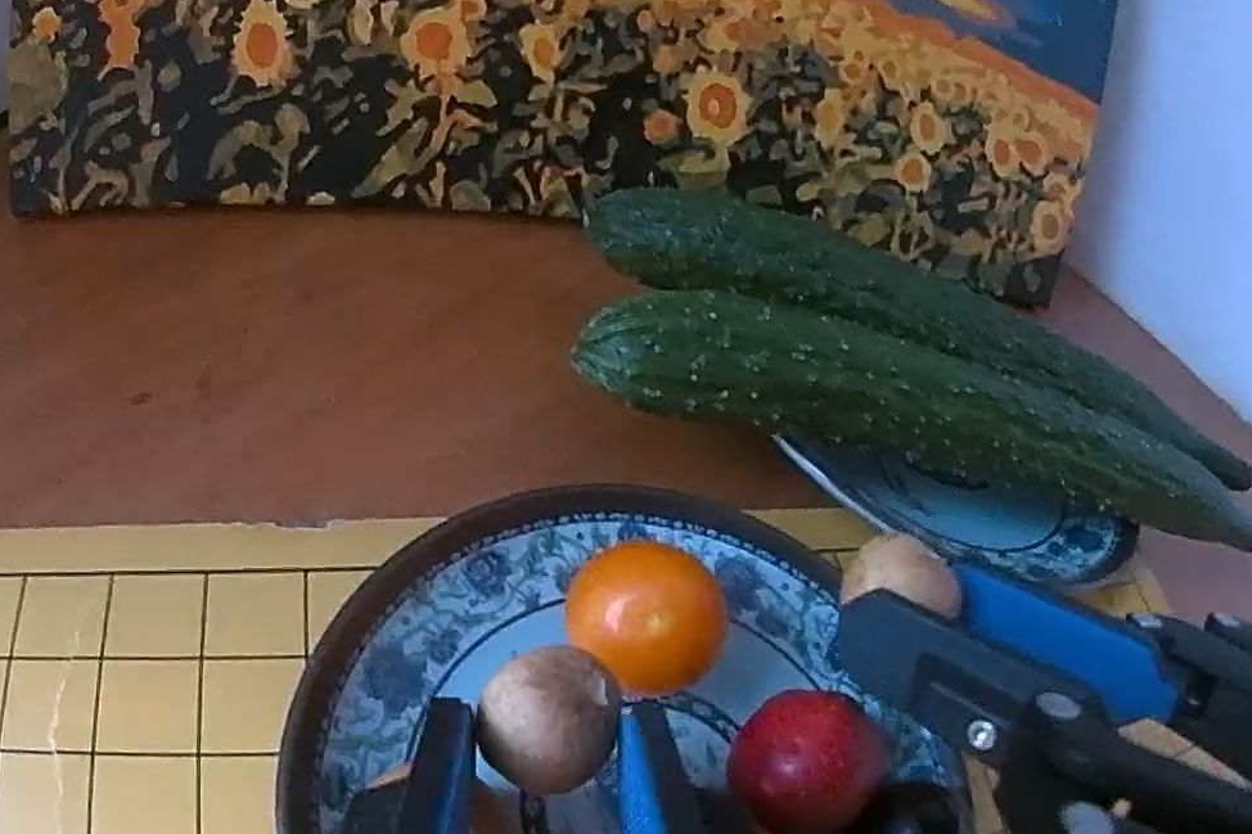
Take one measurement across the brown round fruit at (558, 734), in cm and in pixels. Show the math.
Real size ≈ 2.3 cm
Opposite edges: (518, 654), (583, 784)
Size in pixels = sqrt((583 - 518)^2 + (784 - 654)^2) = 145 px
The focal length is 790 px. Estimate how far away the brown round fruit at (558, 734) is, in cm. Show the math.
Depth = focal length * real size / size in pixels = 790 * 2.3 / 145 = 12.5 cm
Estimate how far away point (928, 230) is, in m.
0.315
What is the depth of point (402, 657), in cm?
16.1
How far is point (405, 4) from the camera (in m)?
0.233
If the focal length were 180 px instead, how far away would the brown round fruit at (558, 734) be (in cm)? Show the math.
Depth = focal length * real size / size in pixels = 180 * 2.3 / 145 = 2.9 cm
